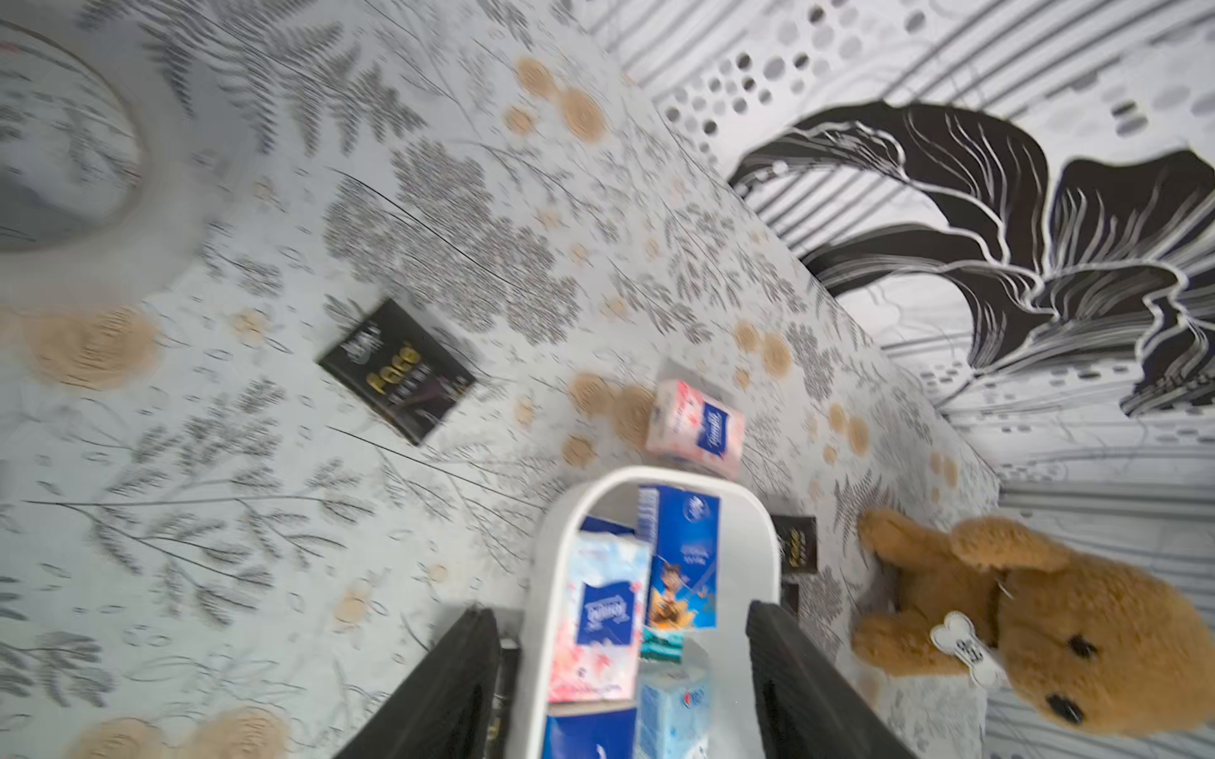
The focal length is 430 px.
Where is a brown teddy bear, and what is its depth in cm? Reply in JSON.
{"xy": [1098, 636], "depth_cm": 29.5}
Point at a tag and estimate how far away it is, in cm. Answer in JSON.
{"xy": [955, 639], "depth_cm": 37.1}
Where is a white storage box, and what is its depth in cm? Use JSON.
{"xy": [748, 551], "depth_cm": 29.6}
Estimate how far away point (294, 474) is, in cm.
21.3
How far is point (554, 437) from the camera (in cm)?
28.7
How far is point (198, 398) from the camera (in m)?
0.198
